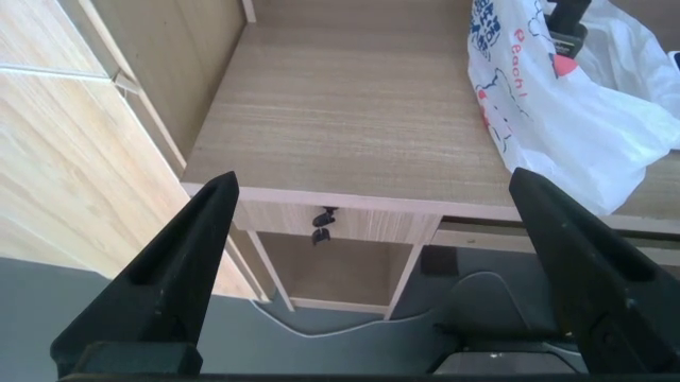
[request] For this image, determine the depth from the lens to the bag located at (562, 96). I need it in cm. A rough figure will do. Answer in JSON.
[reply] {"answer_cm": 31}
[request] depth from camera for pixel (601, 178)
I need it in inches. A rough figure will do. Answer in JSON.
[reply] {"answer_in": 12}
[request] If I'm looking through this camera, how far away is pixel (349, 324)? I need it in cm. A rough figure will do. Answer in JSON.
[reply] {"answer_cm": 94}
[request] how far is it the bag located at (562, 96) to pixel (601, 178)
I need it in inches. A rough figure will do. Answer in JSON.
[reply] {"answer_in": 3}
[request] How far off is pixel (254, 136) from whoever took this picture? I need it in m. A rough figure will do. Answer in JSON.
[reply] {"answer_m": 0.42}
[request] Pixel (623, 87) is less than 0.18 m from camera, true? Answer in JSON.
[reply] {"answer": false}
